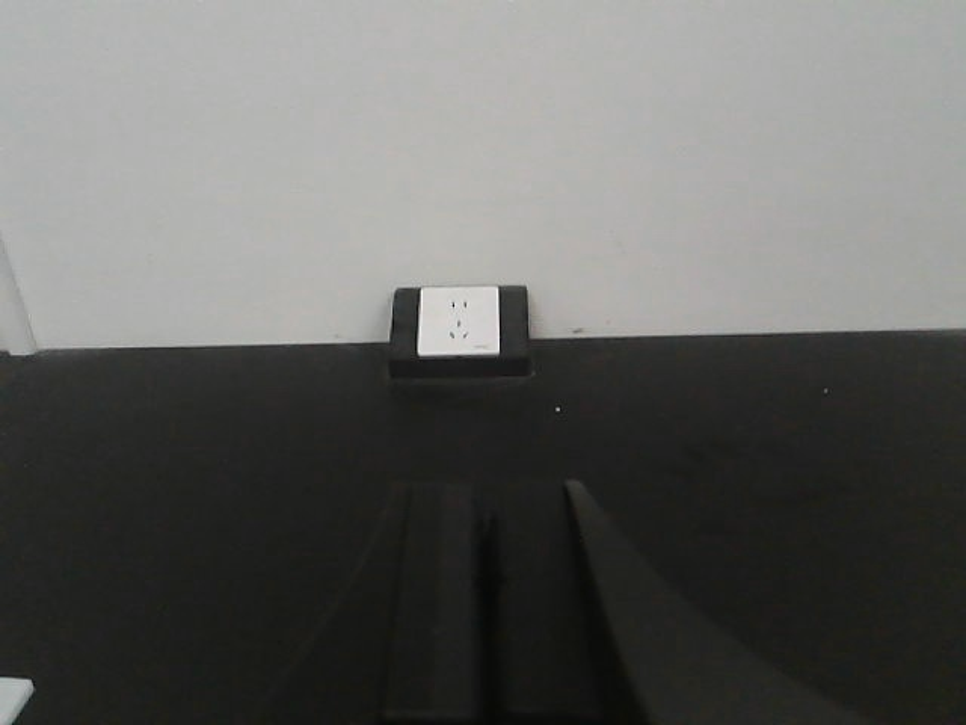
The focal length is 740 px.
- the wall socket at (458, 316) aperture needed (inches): 3.3
